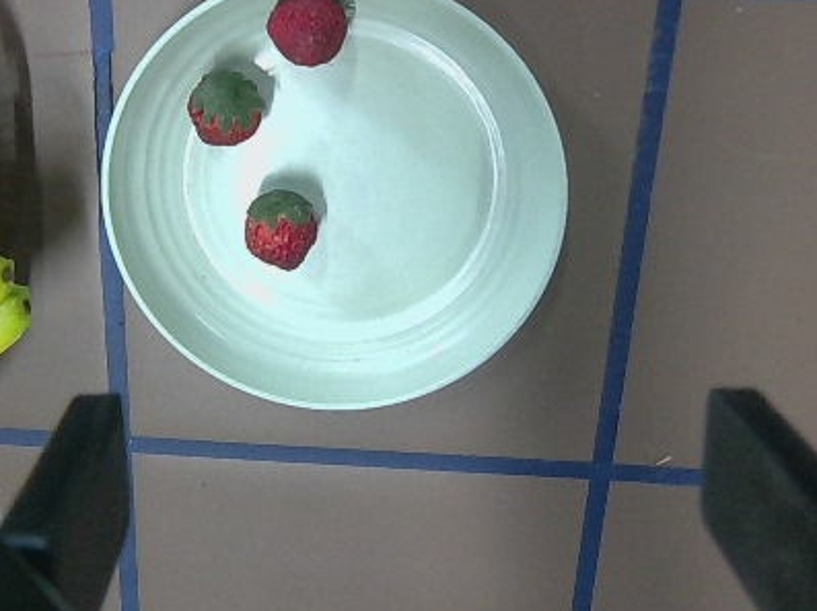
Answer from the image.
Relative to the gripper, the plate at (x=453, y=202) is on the right.
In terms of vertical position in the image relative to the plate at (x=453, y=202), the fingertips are further down.
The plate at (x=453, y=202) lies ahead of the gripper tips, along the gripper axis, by 26.2 cm.
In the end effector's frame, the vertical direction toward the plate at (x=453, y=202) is down.
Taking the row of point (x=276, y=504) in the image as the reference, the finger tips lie above it.
